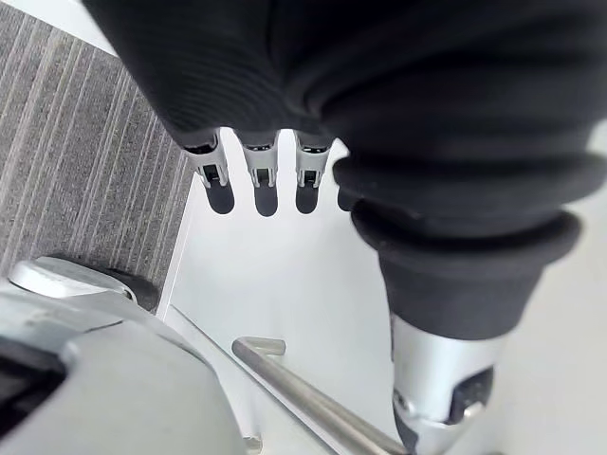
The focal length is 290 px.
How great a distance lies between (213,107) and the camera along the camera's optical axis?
0.072m

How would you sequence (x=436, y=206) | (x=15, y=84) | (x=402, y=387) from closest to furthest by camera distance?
(x=436, y=206) < (x=402, y=387) < (x=15, y=84)

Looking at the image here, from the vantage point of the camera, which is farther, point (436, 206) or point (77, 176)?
point (77, 176)

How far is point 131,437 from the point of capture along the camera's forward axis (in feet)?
0.295

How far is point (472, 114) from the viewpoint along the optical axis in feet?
0.132

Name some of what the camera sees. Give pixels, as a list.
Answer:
- bar handle (313, 402)

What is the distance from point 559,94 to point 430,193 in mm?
20

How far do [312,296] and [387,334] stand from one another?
62mm

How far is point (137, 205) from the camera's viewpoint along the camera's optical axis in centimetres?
51.2

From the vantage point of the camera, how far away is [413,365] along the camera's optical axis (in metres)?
0.067

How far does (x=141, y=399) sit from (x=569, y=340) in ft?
0.512

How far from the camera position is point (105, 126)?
482mm

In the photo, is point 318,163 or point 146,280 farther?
point 146,280

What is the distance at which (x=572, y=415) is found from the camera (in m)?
0.095

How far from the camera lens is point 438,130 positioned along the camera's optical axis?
4.4 cm

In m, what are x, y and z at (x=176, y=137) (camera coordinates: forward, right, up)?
(0.113, -0.053, 0.038)

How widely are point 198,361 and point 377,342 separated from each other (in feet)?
0.307

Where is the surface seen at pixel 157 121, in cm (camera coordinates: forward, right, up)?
(52.3, -28.0, 20.6)
